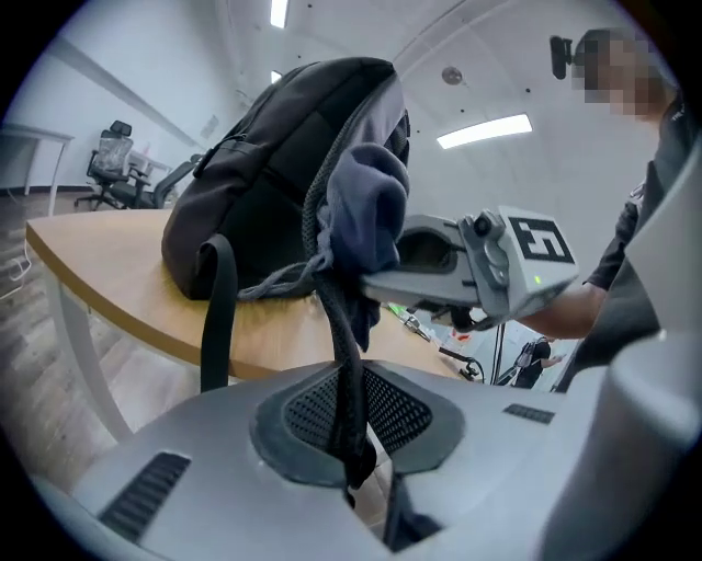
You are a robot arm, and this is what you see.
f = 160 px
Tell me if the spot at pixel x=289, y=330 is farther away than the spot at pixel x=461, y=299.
yep

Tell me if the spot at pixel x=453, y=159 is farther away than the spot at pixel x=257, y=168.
yep

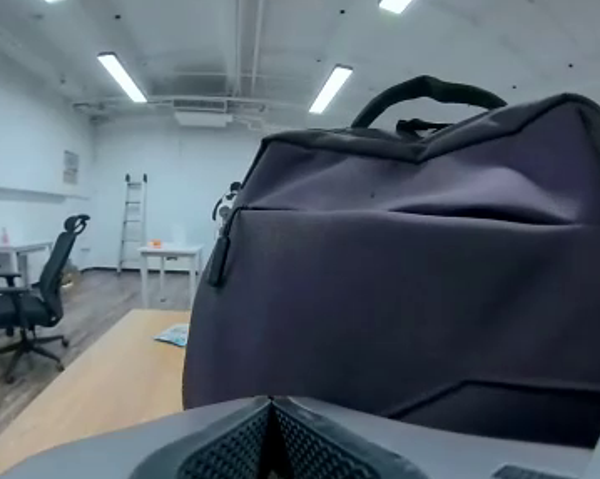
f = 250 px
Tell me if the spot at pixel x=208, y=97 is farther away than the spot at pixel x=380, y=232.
yep

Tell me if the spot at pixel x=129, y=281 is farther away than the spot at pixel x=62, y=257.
yep

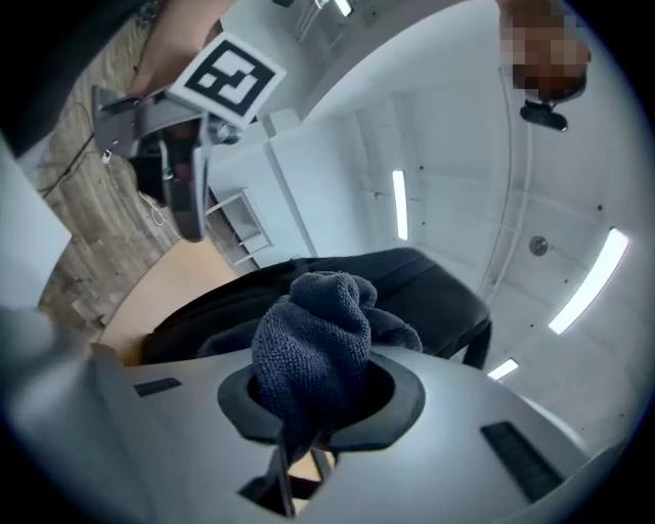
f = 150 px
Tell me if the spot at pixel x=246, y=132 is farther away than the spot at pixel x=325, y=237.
nope

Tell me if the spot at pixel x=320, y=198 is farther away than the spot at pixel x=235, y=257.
yep

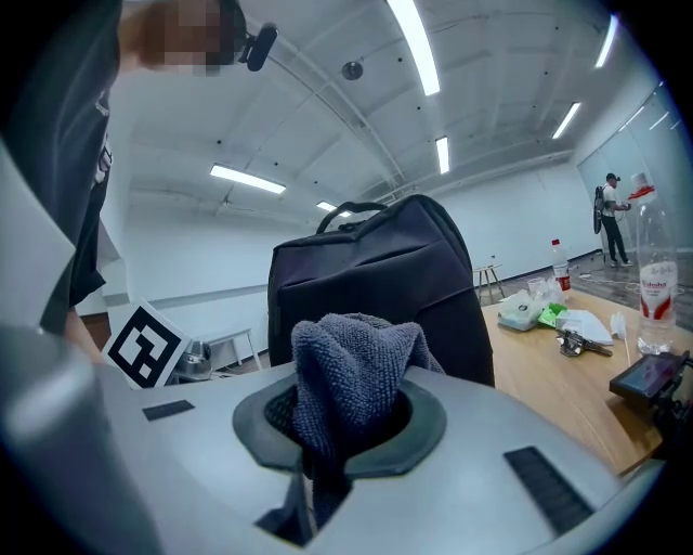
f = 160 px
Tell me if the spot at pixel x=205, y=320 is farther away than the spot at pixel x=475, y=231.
nope

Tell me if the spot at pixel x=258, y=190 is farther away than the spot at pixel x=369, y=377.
yep

